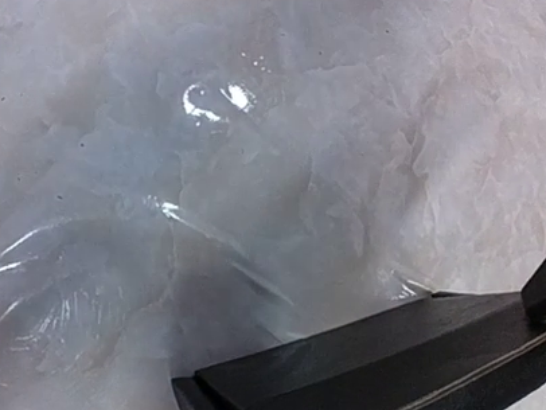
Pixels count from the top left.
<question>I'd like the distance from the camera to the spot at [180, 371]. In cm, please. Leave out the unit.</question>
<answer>17.8</answer>
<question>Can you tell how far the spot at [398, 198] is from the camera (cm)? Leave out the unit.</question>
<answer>23.0</answer>
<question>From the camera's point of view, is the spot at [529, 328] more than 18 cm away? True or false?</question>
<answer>false</answer>
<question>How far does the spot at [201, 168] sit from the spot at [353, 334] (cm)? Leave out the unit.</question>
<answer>9.2</answer>
